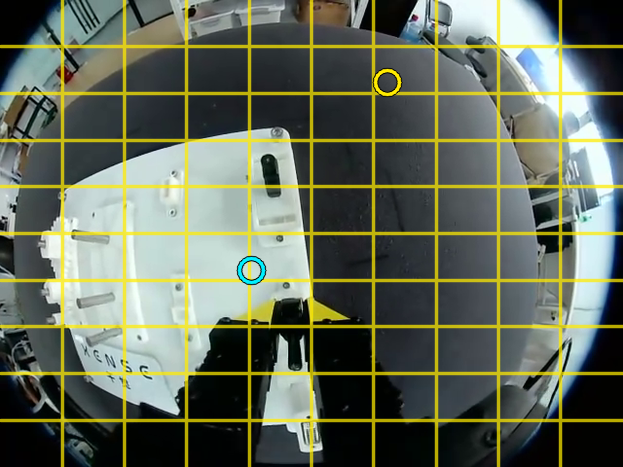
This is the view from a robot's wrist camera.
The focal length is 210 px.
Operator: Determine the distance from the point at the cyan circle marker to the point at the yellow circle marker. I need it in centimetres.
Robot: 24.8 centimetres
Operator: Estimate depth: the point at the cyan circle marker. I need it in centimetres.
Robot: 13.6 centimetres
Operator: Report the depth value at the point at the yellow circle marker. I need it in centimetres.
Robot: 18.3 centimetres
